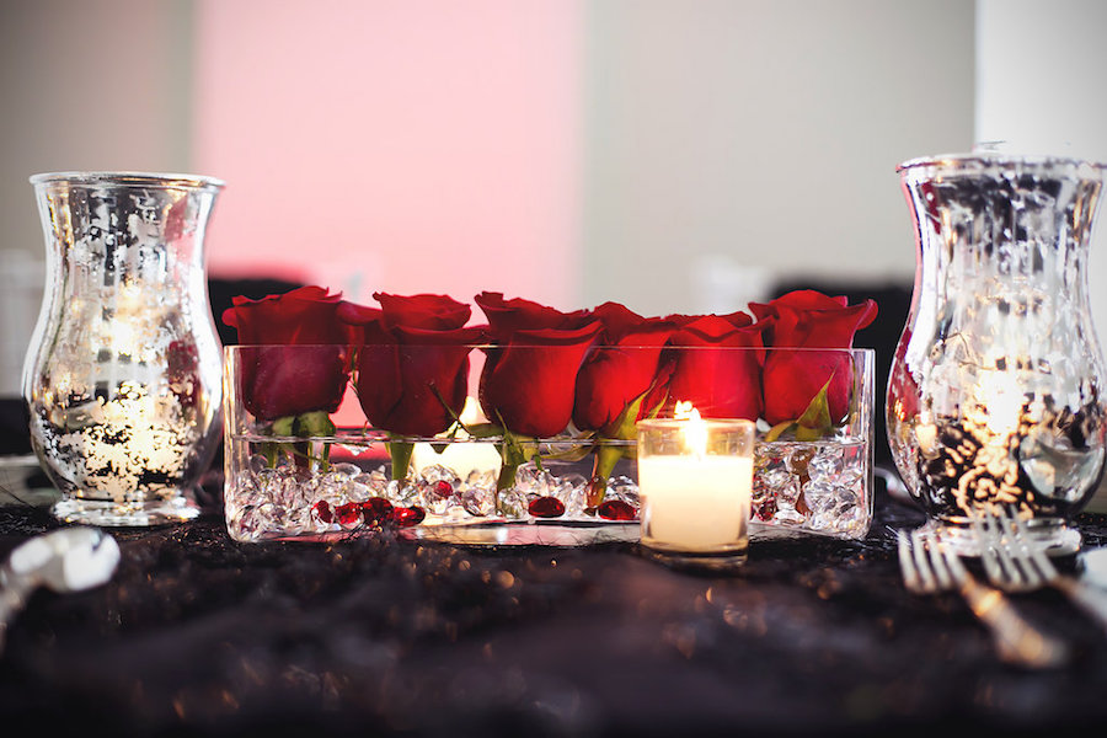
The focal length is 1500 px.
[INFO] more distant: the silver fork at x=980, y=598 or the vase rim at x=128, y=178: the vase rim
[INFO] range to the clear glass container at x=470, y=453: 70 centimetres
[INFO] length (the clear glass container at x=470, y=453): 30 centimetres
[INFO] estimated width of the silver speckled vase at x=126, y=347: 9 centimetres
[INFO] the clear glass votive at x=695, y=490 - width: 5 centimetres
